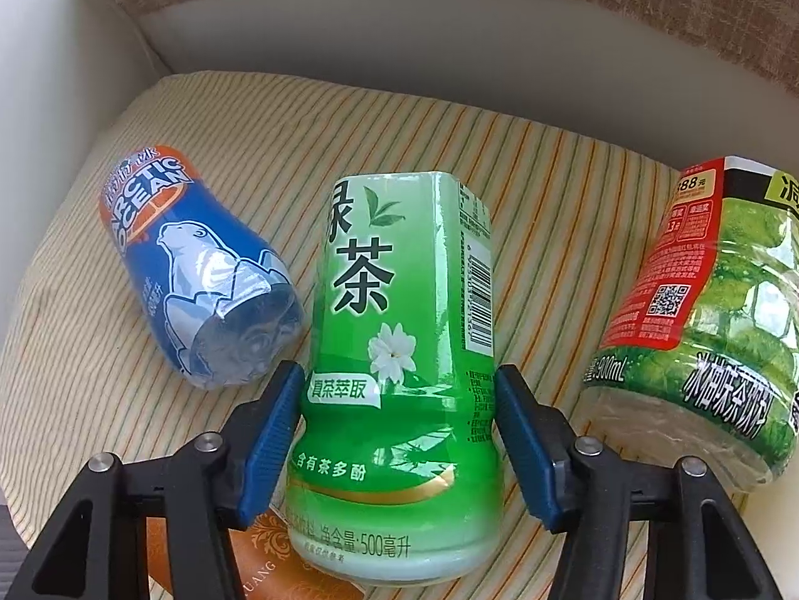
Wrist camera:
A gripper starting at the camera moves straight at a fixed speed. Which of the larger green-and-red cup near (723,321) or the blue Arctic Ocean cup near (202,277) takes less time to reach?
the larger green-and-red cup

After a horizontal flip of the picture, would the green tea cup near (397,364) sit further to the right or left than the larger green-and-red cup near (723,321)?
right

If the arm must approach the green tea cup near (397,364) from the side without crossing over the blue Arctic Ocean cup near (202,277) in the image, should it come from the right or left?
right

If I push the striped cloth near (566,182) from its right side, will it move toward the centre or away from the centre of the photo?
toward the centre

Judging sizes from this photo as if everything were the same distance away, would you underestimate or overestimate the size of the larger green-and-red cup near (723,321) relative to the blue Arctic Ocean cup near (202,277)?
overestimate

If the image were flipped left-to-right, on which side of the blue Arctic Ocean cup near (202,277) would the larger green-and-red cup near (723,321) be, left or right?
left

